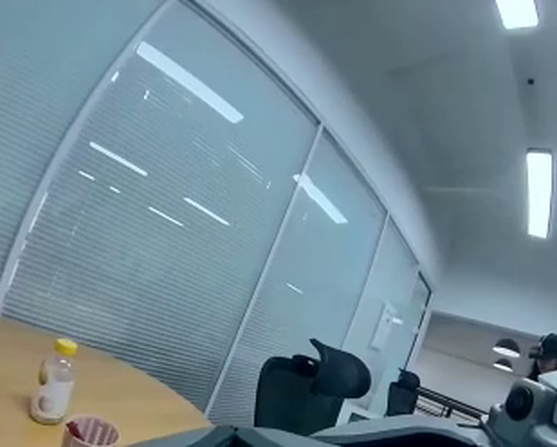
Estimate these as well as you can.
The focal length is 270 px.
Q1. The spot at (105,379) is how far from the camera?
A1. Approximately 62.3 cm.

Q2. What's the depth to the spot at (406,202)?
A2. Approximately 293.1 cm.

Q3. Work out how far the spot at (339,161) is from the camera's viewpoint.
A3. Approximately 202.9 cm.

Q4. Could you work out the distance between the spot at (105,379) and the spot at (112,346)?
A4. Approximately 34.6 cm.

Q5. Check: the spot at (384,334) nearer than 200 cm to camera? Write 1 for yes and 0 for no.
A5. 0

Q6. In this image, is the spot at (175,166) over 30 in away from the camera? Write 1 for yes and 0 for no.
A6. 1

